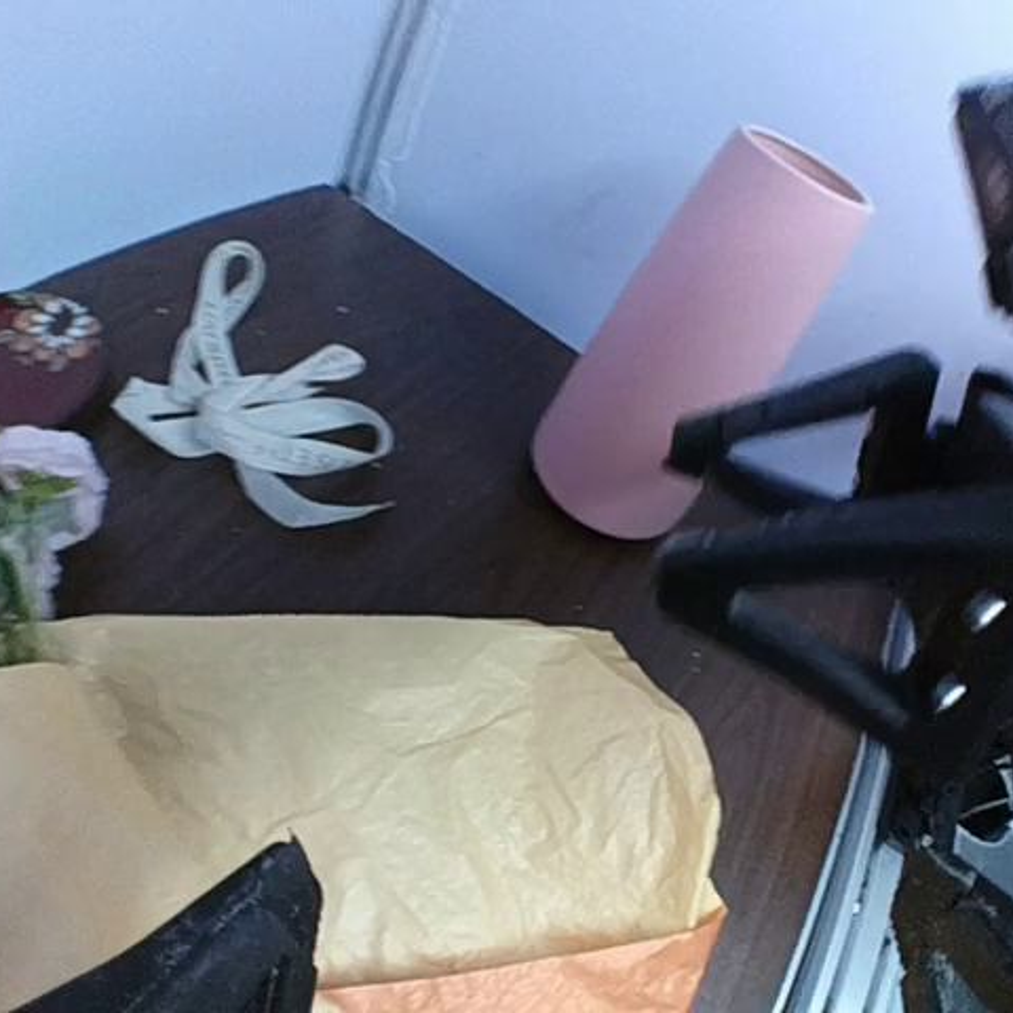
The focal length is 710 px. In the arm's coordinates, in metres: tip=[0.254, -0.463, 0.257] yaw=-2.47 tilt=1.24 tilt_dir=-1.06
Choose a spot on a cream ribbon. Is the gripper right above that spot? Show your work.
Cream ribbon: at (256, 421)
Where the gripper would land: (379, 1006)
Offset right in the image ≈ -0.143 m
Offset up in the image ≈ 0.302 m
Image right, in the arm's axes = (cos(yaw), sin(yaw)) = (cos(-2.47), sin(-2.47)) = (-0.783, -0.622)
Image up, in the arm's axes = (-sin(yaw), cos(yaw)) = (0.622, -0.783)
Move = offset right × image right + offset up × image up = -0.143 × (-0.783, -0.622) + 0.302 × (0.622, -0.783) = (0.300, -0.148) m
New position = tip + move = (0.254, -0.463) + (0.300, -0.148) = (0.554, -0.611) m
Length of the move = √(0.300² + (-0.148)²) = 0.335 m
Lined up (within 0.02 m)? 0.335 ≥ 0.02, so no
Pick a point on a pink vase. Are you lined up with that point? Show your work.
Pink vase: at (712, 317)
Where the gripper would land: (379, 1006)
Offset right in the image ≈ 0.087 m
Offset up in the image ≈ 0.317 m
Image right, in the arm's axes = (cos(yaw), sin(yaw)) = (cos(-2.47), sin(-2.47)) = (-0.783, -0.622)
Image up, in the arm's axes = (-sin(yaw), cos(yaw)) = (0.622, -0.783)
Move = offset right × image right + offset up × image up = 0.087 × (-0.783, -0.622) + 0.317 × (0.622, -0.783) = (0.129, -0.302) m
New position = tip + move = (0.254, -0.463) + (0.129, -0.302) = (0.383, -0.765) m
Length of the move = √(0.129² + (-0.302)²) = 0.328 m
Lined up (within 0.02 m)? 0.328 ≥ 0.02, so no
